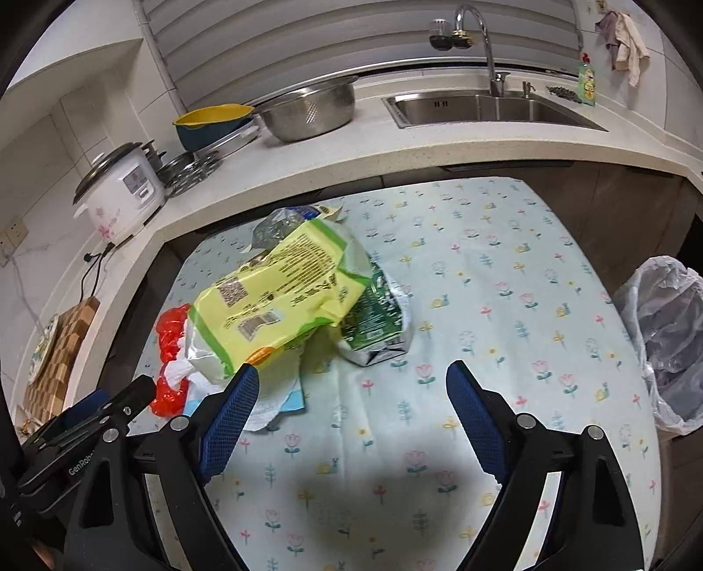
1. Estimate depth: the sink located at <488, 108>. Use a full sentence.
Measured from the camera, the sink located at <488, 108> is 0.663 metres away.
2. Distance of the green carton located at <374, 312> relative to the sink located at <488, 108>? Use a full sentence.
In the real scene, the sink located at <488, 108> and the green carton located at <374, 312> are separated by 0.869 metres, point to point.
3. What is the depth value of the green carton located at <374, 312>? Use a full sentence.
Seen from the camera, the green carton located at <374, 312> lies at a depth of 0.253 metres.
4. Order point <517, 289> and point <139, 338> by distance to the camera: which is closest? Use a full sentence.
Point <517, 289> and point <139, 338> differ in depth, and the closer of them is point <517, 289>.
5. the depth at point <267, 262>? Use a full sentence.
The z-distance from the camera to point <267, 262> is 0.226 metres.
